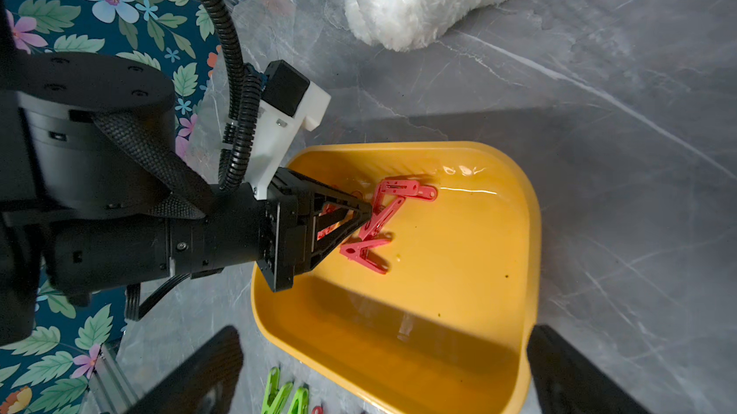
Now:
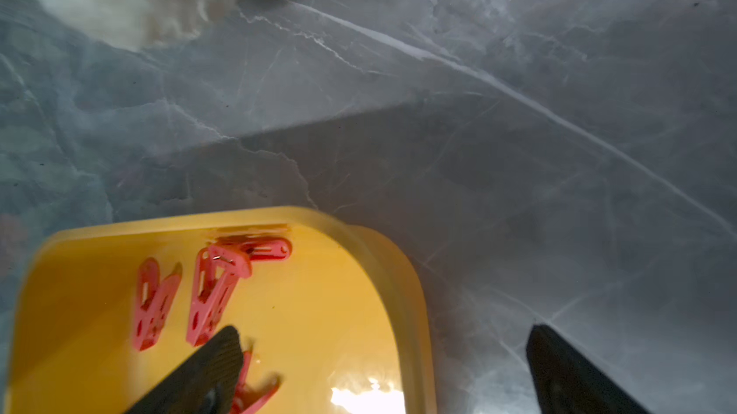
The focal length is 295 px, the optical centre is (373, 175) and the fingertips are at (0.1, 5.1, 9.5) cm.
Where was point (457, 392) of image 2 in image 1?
[547, 302]
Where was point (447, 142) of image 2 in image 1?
[567, 136]
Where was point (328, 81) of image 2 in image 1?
[481, 86]
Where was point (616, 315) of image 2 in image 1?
[685, 267]
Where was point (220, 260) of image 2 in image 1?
[389, 192]
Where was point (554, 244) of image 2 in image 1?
[642, 213]
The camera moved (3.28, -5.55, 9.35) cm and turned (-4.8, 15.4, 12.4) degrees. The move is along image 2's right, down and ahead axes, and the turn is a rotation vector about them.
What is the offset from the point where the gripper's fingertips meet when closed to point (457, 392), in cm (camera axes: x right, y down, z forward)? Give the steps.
Same point in image 1: (547, 302)
Lens distortion: small
Corrected for the turn = (547, 302) rotated by (4.8, -15.4, -12.4) degrees = (467, 235)
Shift in y = 235 − 392 = -157 px
Pixels from centre = 235 − 175 = 60 px
Depth = (focal length × move down − pixels from centre × move ahead) / shift = (295 × (-5.55) − 60 × 9.35) / (-157) = (-1637.25 − 561) / (-157) = -2198.25 / (-157) = 14.0 cm
Right of the camera ≈ 3.9 cm
Down from the camera ≈ 9.6 cm
From the fingertips = (right, down, depth) − fingertips = (3.9, 9.6, 14.0) − (0.1, 5.1, 9.5) = (3.8, 4.5, 4.5) cm
Is that point where the fingertips would close? no
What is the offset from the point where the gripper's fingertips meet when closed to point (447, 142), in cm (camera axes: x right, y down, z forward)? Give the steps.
Same point in image 1: (567, 136)
Lens distortion: small
Corrected for the turn = (567, 136) rotated by (4.8, -15.4, -12.4) degrees = (458, 88)
Shift in y = 88 − 142 = -54 px
Pixels from centre = 88 − 175 = -87 px
Depth = (focal length × move down − pixels from centre × move ahead) / shift = (295 × (-5.55) − (-87) × 9.35) / (-54) = (-1637.25 − (-813.45)) / (-54) = -823.8 / (-54) = 15.3 cm
Right of the camera = (x − centre x) × depth / focal length = (447 − 373) × 15.3 / 295 = 3.8 cm
Down from the camera = (y − centre y) × depth / focal length = (142 − 175) × 15.3 / 295 = -1.7 cm
From the fingertips = (right, down, depth) − fingertips = (3.8, -1.7, 15.3) − (0.1, 5.1, 9.5) = (3.7, -6.8, 5.8) cm
Is that point where the fingertips would close? no
